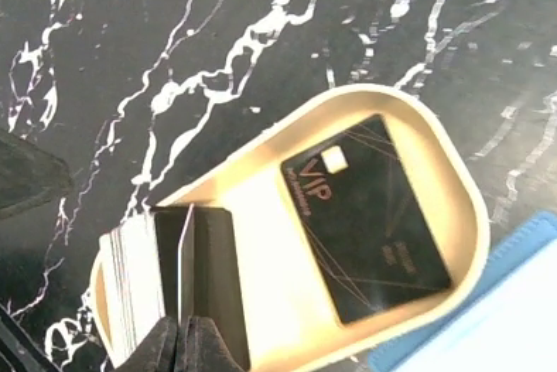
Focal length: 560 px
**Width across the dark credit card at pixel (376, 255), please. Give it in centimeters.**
5.2 cm

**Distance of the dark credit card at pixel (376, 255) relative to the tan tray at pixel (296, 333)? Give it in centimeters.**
5.8 cm

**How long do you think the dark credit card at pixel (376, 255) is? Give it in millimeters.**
82 mm

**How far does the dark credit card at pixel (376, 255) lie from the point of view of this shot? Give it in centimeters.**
25.4 cm

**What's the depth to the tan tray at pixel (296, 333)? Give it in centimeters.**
28.2 cm

